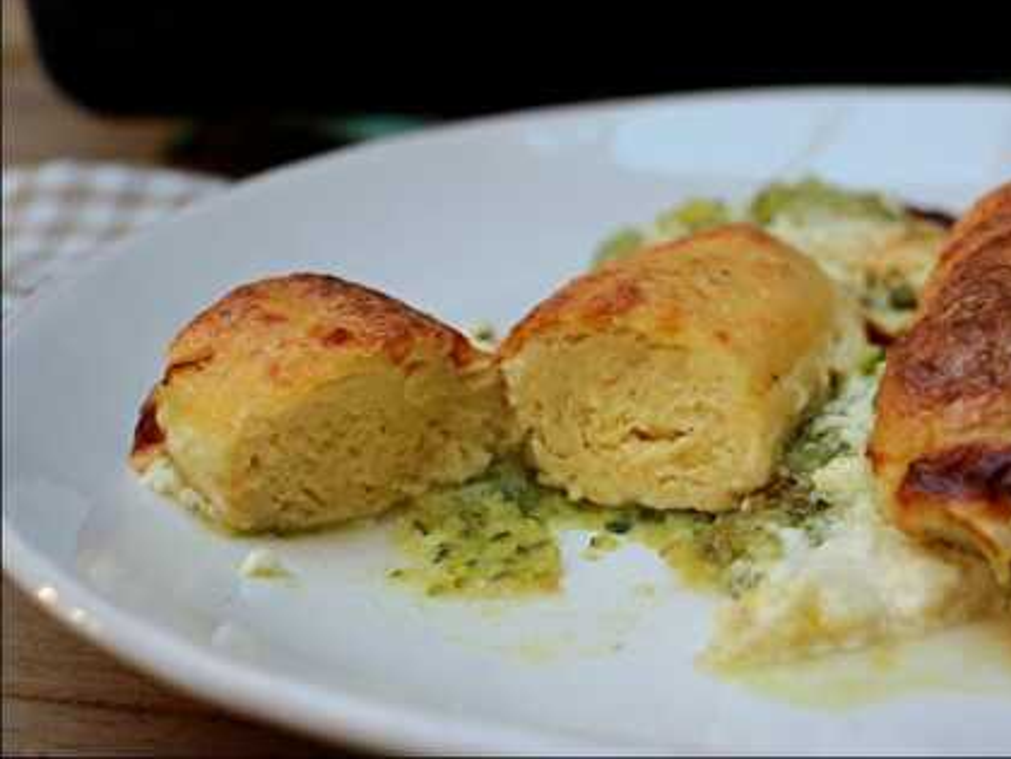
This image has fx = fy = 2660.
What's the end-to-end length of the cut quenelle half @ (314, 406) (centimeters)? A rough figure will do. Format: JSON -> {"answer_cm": 5}
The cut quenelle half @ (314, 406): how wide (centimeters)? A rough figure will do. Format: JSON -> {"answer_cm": 4}
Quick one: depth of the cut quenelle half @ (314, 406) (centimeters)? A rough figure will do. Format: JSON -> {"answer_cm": 38}
